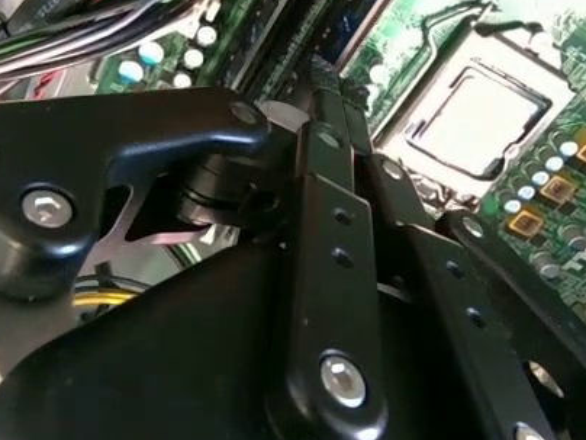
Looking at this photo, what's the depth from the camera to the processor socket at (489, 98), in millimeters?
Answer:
190
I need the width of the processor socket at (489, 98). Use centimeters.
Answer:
5.4
